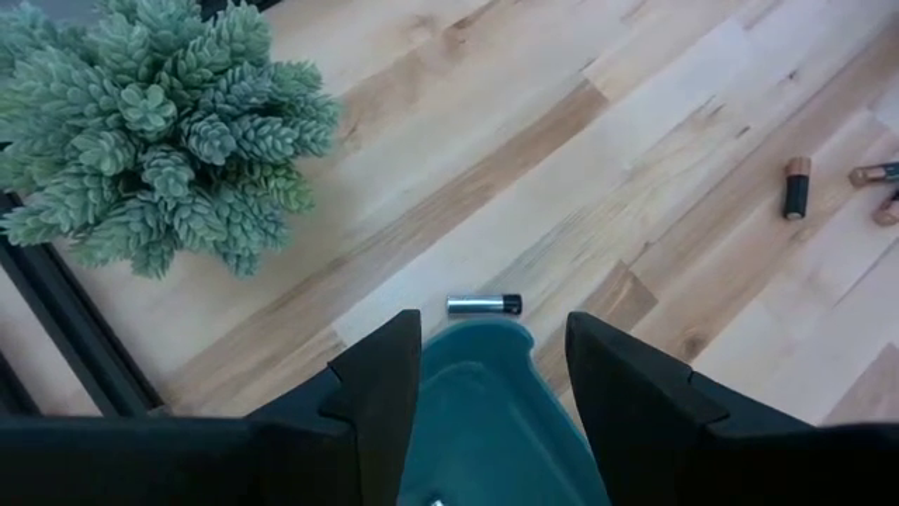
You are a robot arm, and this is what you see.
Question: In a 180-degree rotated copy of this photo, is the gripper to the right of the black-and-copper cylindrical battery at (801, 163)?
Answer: Yes.

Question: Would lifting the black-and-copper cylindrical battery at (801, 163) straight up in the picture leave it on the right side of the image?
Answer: Yes.

